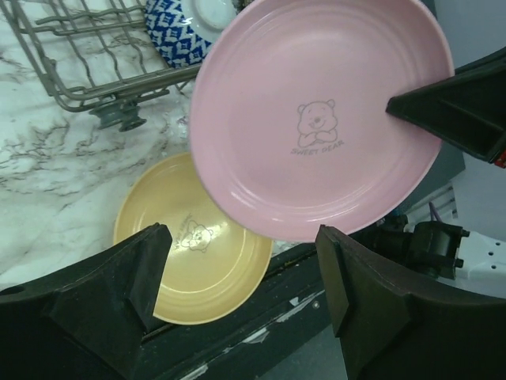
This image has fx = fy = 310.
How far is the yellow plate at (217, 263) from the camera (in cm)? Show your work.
True size ≈ 18.9 cm
Opposite edges: (130, 191), (239, 305)
Size in the image = √((239 − 130)² + (305 − 191)²) = 158 px
Depth = focal length × true size / size in the image = 310 × 18.9 / 158 = 37.1 cm
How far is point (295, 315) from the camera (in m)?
0.469
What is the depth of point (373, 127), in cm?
25.7
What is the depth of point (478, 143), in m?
0.221
